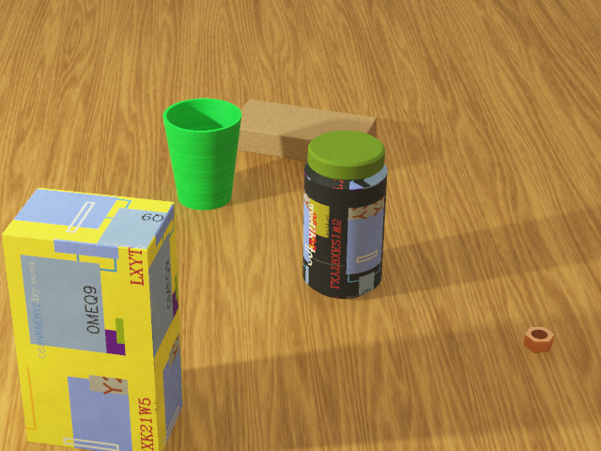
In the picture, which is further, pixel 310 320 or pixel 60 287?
pixel 310 320

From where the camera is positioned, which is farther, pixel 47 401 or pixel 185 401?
pixel 185 401

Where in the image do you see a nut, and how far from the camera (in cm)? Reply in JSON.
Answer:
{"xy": [538, 339], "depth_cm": 95.8}

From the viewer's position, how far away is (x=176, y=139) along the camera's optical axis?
3.623 ft

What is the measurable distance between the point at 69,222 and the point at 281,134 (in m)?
0.451

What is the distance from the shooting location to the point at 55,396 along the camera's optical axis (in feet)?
2.756

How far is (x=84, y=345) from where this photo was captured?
32.03 inches

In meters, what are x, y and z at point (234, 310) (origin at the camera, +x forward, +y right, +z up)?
(1.005, -0.052, -0.067)

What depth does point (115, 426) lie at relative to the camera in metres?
0.843

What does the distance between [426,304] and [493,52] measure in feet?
1.753

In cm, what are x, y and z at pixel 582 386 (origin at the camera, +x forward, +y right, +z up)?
(92.5, 20.5, -11.7)

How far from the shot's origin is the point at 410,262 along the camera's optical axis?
106.9 centimetres

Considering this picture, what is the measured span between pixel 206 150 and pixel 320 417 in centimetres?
30.5

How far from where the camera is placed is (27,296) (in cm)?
80.3

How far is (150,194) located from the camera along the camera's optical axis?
1.166 meters

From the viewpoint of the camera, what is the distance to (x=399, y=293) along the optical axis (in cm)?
102.8

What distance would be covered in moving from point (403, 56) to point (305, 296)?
0.506m

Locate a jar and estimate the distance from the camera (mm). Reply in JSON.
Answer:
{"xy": [344, 213], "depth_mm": 974}
